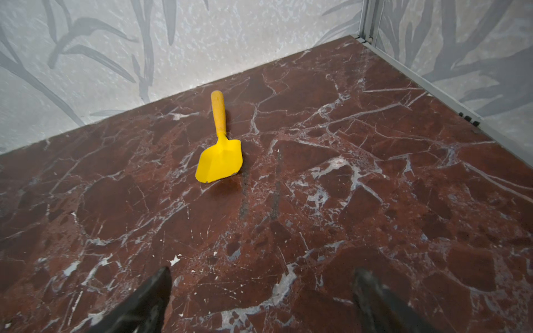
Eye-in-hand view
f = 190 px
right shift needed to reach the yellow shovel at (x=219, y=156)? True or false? False
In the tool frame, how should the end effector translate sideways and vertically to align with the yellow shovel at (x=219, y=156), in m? 0.060 to the left; 0.031 down
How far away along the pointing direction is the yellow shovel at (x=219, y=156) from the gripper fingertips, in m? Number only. 0.213
